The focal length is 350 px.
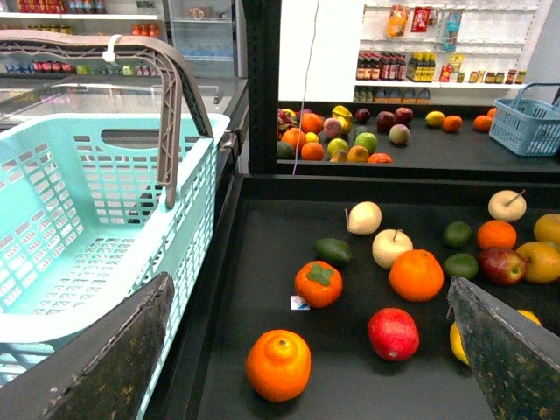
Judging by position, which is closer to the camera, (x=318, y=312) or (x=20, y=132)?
(x=20, y=132)

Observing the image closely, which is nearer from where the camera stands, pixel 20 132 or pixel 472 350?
pixel 472 350

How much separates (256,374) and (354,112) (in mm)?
1452

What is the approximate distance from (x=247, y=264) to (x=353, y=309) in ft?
0.79

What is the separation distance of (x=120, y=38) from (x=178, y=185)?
126 mm

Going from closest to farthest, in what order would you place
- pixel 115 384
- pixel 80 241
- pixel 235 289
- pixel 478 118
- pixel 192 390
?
1. pixel 115 384
2. pixel 192 390
3. pixel 80 241
4. pixel 235 289
5. pixel 478 118

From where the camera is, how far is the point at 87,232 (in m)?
0.55

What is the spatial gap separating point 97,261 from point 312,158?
32.21 inches

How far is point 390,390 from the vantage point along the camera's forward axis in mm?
512

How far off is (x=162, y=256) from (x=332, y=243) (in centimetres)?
50.0

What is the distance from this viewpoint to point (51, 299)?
43.7cm

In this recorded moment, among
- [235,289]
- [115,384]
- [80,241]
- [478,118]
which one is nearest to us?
[115,384]

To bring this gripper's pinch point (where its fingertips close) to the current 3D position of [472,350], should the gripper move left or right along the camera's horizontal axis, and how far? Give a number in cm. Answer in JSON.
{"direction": "right", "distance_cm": 4.1}

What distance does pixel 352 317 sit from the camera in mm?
628

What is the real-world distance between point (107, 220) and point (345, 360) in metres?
0.44

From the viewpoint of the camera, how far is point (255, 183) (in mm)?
954

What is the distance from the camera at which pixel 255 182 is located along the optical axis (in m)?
0.95

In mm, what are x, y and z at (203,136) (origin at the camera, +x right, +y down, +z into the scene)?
(-84, -86, 385)

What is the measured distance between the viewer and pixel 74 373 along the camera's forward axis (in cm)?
6.2

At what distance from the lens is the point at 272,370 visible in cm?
46.5

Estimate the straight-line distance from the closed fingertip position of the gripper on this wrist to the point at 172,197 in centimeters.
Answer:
20.1

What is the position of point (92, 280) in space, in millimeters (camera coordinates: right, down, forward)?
(-253, 90, 468)

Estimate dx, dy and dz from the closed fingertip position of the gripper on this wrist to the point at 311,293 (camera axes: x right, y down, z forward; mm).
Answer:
(49, 121, 521)

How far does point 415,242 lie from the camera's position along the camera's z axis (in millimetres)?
828

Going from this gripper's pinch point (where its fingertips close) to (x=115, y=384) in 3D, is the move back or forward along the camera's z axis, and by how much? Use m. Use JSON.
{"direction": "back", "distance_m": 0.029}

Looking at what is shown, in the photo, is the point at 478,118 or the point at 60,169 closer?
the point at 60,169

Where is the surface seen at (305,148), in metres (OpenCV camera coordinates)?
(0.090, -0.223, 1.196)
